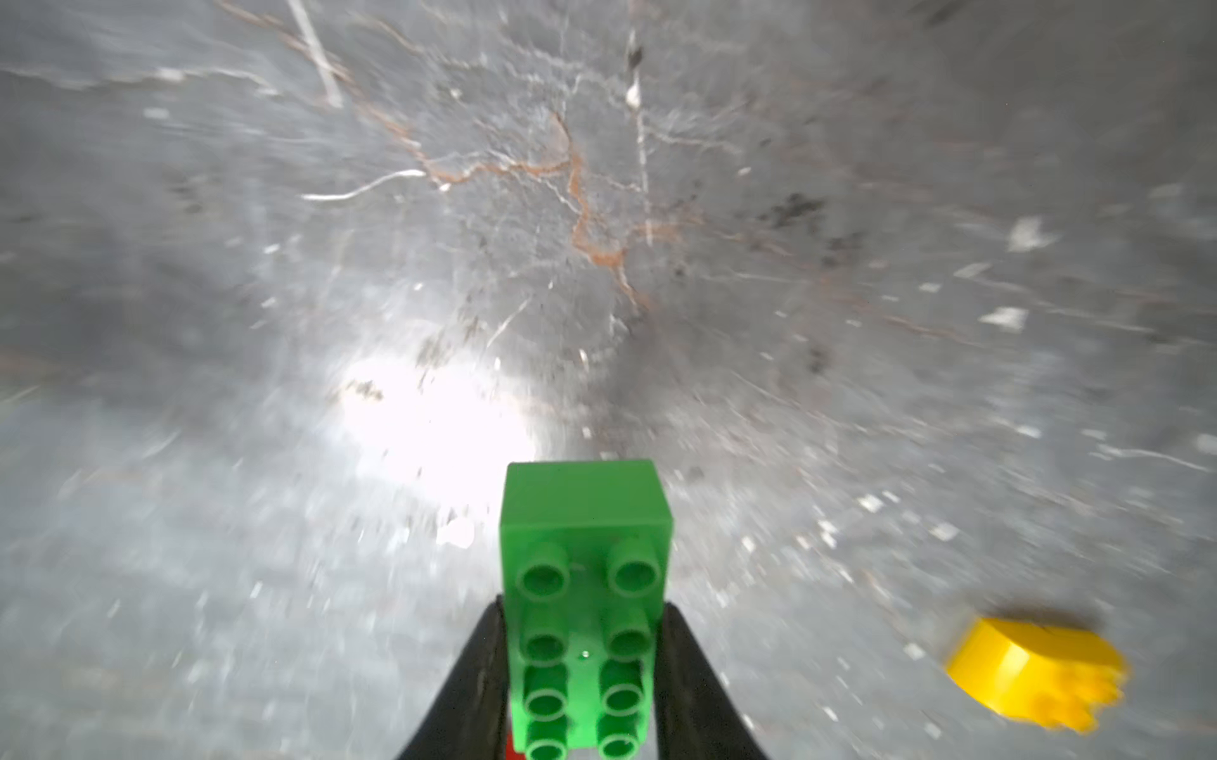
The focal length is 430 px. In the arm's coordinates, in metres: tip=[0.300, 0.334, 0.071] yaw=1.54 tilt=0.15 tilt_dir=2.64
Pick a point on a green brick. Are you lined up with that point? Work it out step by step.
Green brick: at (585, 526)
Going straight down, the gripper lands at: (589, 625)
Offset right in the image ≈ -0.002 m
Offset up in the image ≈ 0.031 m
Image right, in the arm's axes = (cos(yaw), sin(yaw)) = (cos(1.54), sin(1.54)) = (0.031, 1.000)
Image up, in the arm's axes = (-sin(yaw), cos(yaw)) = (-1.000, 0.031)
Move = offset right × image right + offset up × image up = -0.002 × (0.031, 1.000) + 0.031 × (-1.000, 0.031) = (-0.031, -0.001) m
Target = tip + move = (0.300, 0.334) + (-0.031, -0.001) = (0.269, 0.333) m
Length of the move = √((-0.031)² + (-0.001)²) = 0.031 m
Lined up (within 0.02 m)? 0.031 ≥ 0.02, so no
